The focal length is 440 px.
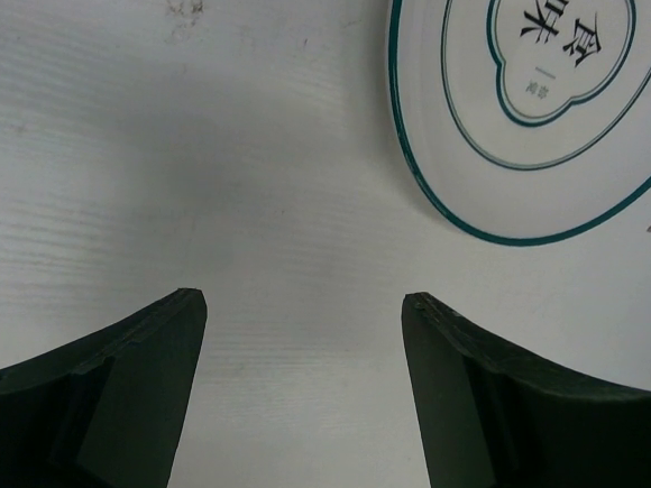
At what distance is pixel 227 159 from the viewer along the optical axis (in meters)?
0.177

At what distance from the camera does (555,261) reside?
0.272 m

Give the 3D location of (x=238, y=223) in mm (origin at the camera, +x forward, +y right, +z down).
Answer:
(190, -38, -9)

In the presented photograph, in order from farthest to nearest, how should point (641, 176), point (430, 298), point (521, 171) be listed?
1. point (641, 176)
2. point (521, 171)
3. point (430, 298)

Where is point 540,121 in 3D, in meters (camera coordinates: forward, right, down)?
(0.221, 0.107, -0.061)

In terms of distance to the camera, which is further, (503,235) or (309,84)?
(503,235)

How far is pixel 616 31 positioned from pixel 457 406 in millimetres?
214

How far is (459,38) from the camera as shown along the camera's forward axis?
0.613 feet

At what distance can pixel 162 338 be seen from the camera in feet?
0.359

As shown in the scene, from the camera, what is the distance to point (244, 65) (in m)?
0.165

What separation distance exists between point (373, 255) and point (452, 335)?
0.124m

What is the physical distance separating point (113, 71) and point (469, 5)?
0.142 metres

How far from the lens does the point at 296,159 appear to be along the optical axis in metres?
0.187

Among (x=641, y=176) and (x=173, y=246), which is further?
(x=641, y=176)

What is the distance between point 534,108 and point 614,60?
0.049m

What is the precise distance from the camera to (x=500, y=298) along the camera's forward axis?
0.885 ft

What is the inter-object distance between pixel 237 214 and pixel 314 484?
0.200 meters

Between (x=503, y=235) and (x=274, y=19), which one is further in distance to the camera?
(x=503, y=235)

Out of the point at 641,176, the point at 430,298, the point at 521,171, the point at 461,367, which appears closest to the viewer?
the point at 461,367

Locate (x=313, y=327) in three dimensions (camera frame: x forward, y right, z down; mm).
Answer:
(229, -6, 43)

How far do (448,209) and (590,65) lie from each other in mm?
103

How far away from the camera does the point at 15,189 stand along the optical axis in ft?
0.509

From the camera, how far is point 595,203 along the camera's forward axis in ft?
0.857
